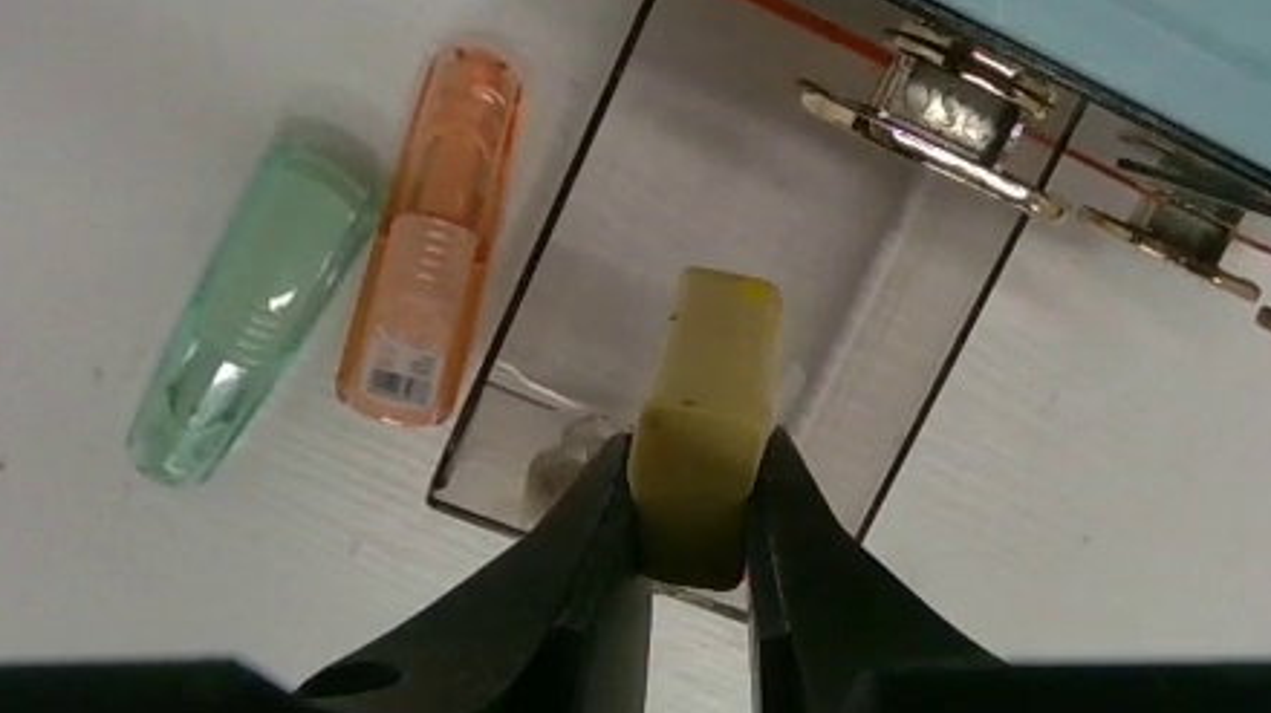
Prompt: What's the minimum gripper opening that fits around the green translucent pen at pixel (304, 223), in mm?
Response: The green translucent pen at pixel (304, 223): about 24 mm.

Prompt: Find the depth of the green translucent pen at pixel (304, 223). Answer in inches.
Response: About 9.6 in from the camera.

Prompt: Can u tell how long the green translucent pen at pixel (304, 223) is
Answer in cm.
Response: I'd say 8.8 cm.

